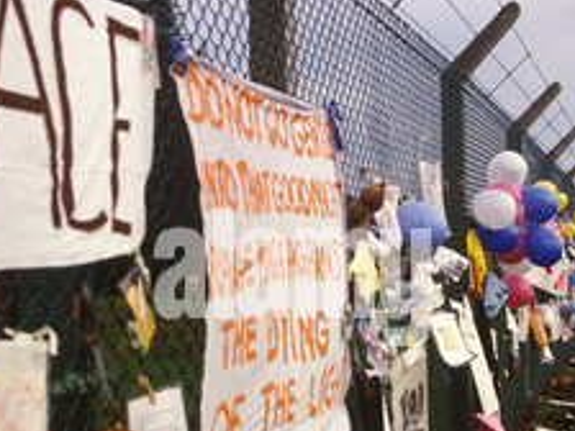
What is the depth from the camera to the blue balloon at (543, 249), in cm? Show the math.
Edges: (543, 226), (543, 267)
Real span across the line of sight ≈ 30.7 cm
Span in the image = 267 - 226 = 41 px
Focal length ≈ 700 px
Depth = focal length · real span / span in the image = 700 · 30.7 / 41 = 524.1 cm
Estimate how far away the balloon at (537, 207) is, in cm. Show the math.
Edges: (538, 183), (538, 224)
Real span across the line of sight ≈ 30.0 cm
Span in the image = 224 - 183 = 41 px
Depth = focal length · real span / span in the image = 700 · 30.0 / 41 = 512.2 cm
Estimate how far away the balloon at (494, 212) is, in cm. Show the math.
Edges: (471, 209), (518, 209)
Real span across the line of sight ≈ 30.1 cm
Span in the image = 518 - 471 = 47 px
Depth = focal length · real span / span in the image = 700 · 30.1 / 47 = 448.3 cm
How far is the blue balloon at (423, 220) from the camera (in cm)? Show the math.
Edges: (399, 224), (447, 224)
Real span across the line of sight ≈ 23.9 cm
Span in the image = 447 - 399 = 48 px
Depth = focal length · real span / span in the image = 700 · 23.9 / 48 = 348.5 cm
